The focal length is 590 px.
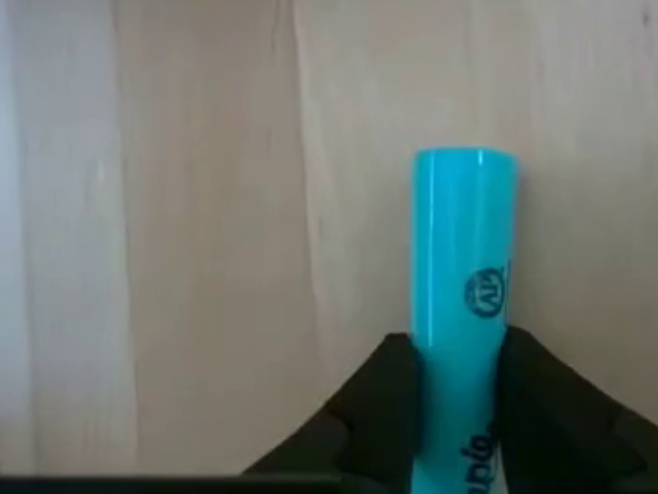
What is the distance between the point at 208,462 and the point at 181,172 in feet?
0.199

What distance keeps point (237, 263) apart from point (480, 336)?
0.179 ft

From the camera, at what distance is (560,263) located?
0.318 ft

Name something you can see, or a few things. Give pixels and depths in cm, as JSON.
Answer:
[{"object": "teal marker", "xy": [463, 236], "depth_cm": 9.0}]

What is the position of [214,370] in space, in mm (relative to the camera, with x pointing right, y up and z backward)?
(-23, -26, -125)

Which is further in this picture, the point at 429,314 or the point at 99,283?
the point at 99,283

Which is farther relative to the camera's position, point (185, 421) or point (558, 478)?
point (185, 421)

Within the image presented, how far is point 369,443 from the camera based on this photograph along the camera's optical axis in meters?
0.065

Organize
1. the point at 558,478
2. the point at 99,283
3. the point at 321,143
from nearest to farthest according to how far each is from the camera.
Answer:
the point at 558,478 < the point at 321,143 < the point at 99,283

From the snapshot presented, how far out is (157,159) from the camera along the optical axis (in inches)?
5.21

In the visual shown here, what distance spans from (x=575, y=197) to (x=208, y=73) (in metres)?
0.078

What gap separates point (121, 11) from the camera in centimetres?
13.8

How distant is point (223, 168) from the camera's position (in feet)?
0.412

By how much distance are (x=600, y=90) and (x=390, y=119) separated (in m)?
0.037

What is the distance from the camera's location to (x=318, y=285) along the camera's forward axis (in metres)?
0.116

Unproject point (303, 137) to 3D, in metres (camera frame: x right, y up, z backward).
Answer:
(-0.005, 0.021, -0.118)

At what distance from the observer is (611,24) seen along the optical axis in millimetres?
94

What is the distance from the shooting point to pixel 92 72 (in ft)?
0.461
